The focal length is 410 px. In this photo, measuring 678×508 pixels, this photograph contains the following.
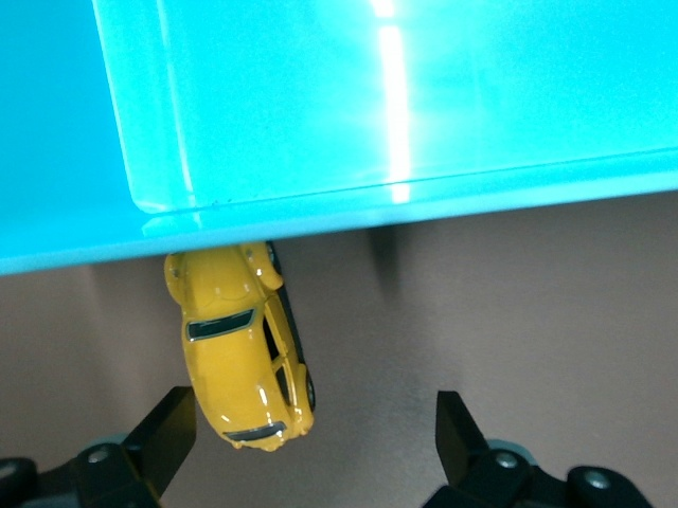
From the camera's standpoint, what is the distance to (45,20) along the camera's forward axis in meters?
0.152

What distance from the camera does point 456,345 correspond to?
200mm

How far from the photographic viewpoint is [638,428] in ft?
0.674

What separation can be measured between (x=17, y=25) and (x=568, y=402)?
10.94 inches

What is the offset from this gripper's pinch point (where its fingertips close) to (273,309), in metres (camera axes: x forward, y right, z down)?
(0.018, -0.020, -0.040)

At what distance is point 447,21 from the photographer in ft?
0.589

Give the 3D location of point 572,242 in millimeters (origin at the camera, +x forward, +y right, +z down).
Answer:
(189, 106, -7)

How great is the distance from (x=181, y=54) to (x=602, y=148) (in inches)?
7.63

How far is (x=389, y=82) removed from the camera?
0.183 m

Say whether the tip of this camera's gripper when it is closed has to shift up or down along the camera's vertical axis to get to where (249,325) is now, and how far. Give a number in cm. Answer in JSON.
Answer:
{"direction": "up", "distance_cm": 3.4}

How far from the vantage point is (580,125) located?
7.17 inches

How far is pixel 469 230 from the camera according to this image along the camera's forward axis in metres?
0.188

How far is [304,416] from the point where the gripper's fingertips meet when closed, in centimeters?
3.0

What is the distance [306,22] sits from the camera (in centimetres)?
18.1

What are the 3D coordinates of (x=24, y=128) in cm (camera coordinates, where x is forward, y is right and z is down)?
(13.6, -10.6, -4.4)

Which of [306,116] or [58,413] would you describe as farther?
[58,413]

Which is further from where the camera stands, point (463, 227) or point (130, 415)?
point (130, 415)

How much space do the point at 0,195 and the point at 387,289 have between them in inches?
5.84

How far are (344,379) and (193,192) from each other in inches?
4.57

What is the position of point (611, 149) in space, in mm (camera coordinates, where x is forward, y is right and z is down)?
(183, 121, -49)

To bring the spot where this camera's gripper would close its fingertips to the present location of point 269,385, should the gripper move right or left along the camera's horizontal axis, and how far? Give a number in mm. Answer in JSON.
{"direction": "left", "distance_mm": 20}

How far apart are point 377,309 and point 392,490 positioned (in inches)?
3.87

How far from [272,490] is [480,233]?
0.553 ft

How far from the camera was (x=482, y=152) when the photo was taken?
18.5 cm

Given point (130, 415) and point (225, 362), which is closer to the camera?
point (225, 362)
